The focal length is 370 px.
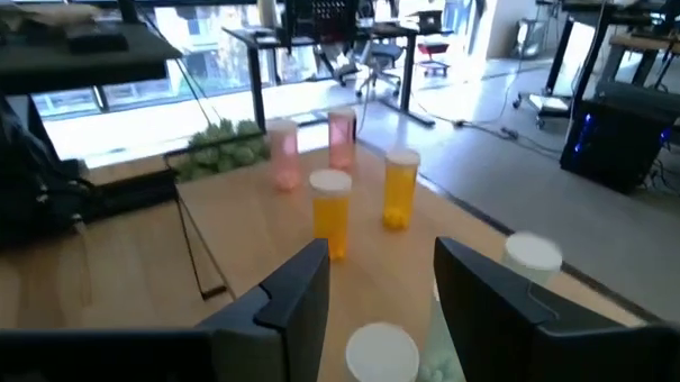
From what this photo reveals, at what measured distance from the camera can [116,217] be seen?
0.541m

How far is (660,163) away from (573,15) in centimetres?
131.0

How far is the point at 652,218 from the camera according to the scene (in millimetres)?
1914

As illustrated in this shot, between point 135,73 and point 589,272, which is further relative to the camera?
point 589,272

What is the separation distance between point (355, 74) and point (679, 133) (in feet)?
9.486

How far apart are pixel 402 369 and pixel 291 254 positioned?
151mm

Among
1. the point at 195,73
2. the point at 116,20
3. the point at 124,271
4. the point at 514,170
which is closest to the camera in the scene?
the point at 124,271

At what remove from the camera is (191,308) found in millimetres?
401

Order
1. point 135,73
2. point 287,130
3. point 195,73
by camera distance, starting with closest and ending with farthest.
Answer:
point 287,130
point 135,73
point 195,73

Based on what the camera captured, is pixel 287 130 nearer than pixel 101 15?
Yes

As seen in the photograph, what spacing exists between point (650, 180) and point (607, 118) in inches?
21.35

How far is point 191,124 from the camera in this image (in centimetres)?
310.7

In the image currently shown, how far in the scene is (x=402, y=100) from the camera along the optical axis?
133.61 inches

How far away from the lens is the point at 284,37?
6.976ft

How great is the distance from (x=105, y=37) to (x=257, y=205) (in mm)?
749

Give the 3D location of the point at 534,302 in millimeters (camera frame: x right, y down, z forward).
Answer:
(35, 20, 65)

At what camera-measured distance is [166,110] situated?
335.8cm

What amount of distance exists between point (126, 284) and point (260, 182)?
227 millimetres

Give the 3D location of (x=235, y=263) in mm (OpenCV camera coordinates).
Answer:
(-71, 50, 252)

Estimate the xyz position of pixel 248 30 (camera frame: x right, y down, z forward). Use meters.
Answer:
(-0.592, -1.046, 2.376)

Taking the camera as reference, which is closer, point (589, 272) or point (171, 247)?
point (171, 247)

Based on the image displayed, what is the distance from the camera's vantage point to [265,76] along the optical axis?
370.6 cm

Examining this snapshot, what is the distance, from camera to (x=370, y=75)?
3.852m
